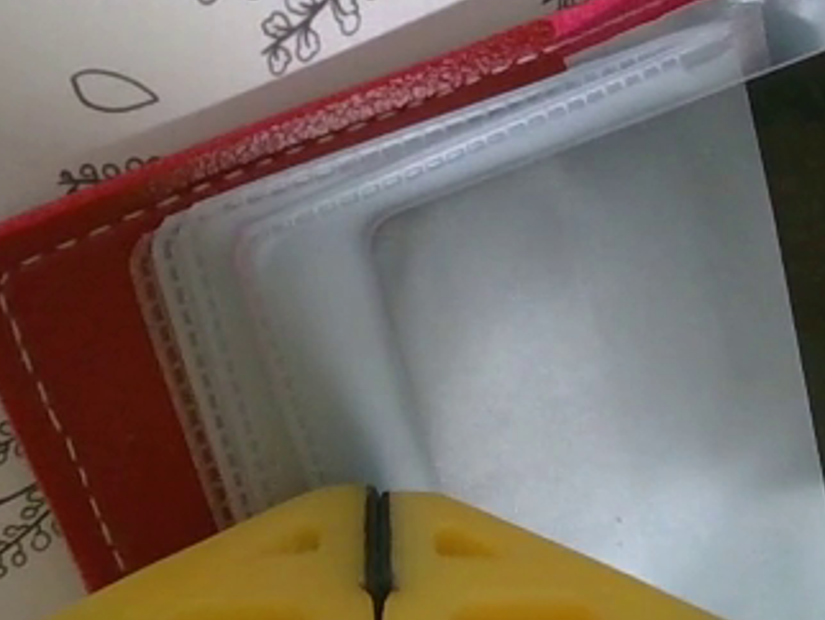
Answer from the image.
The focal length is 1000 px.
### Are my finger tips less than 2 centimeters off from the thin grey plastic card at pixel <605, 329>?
No

